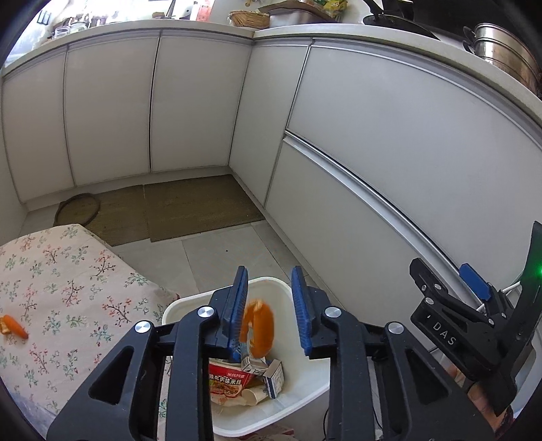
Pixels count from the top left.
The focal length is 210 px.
(1) How far off is the spot at x=395, y=139 from whoever took this picture? (Unit: cm) Round it. Answer in JSON.
Solution: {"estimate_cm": 34}
(2) Could you tell me how far apart the spot at x=258, y=168 and the spot at x=364, y=174 really are? (Unit: cm) Round it. Answer in JSON.
Solution: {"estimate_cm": 47}
(3) How far does the spot at x=395, y=139 sit from the spot at x=443, y=290? (Unit: cm) Round it. Answer in JSON.
Solution: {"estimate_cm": 34}
(4) I want to know how far the spot at x=279, y=119 is from the spot at x=164, y=289. (Unit: cm) Round it. Answer in JSON.
Solution: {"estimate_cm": 60}
(5) Depth to the spot at x=443, y=290, please. (Unit: cm) Round it. Answer in JSON.
Solution: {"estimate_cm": 11}
(6) Which object lies further away from the lens, the spot at x=279, y=119 or the spot at x=258, y=168? Answer in JSON.
Solution: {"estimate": "spot at x=258, y=168"}
(7) Depth to the spot at x=164, y=289, please. (Unit: cm) Round it. Answer in JSON.
Solution: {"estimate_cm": 34}
(8) depth from camera for the spot at x=364, y=174
(Unit: cm) Round it. Answer in JSON.
Solution: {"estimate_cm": 43}
